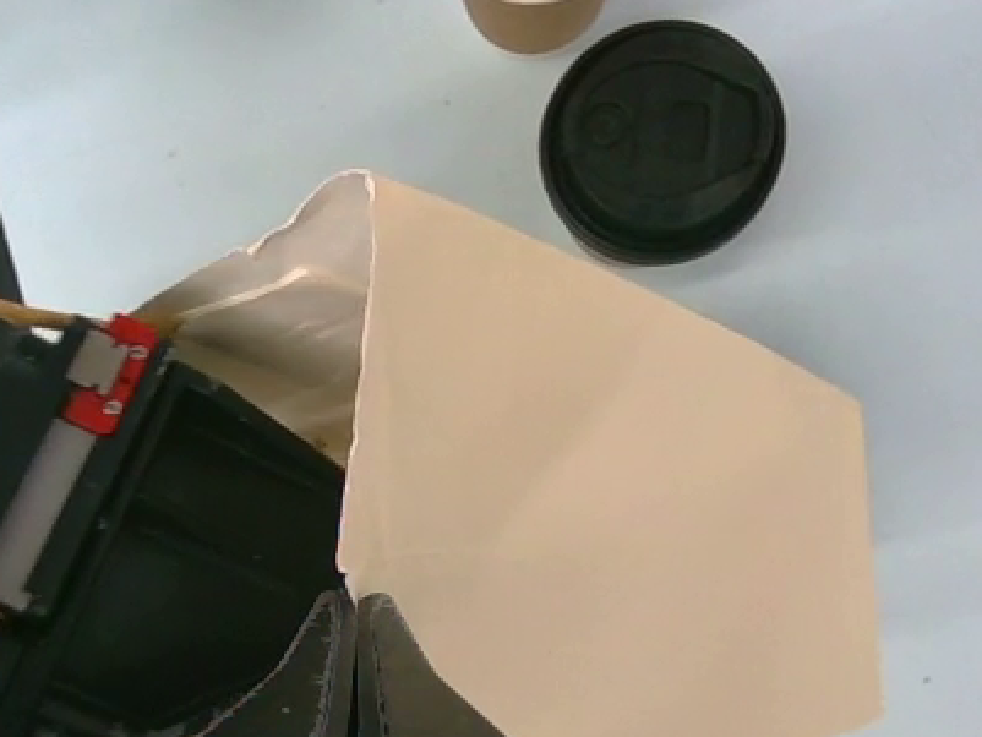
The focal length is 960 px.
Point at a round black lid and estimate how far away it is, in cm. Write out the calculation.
Pixel: (662, 140)
Endpoints: (539, 143), (784, 143)
Size in the image = 784 - 539 = 245 px
Actual size ≈ 8.8 cm
Distance = focal length × actual size / size in the image = 960 × 8.8 / 245 = 34.5 cm
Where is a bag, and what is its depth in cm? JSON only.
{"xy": [601, 520], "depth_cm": 21.5}
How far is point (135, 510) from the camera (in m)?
0.166
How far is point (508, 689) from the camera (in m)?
0.193
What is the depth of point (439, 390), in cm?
19.2
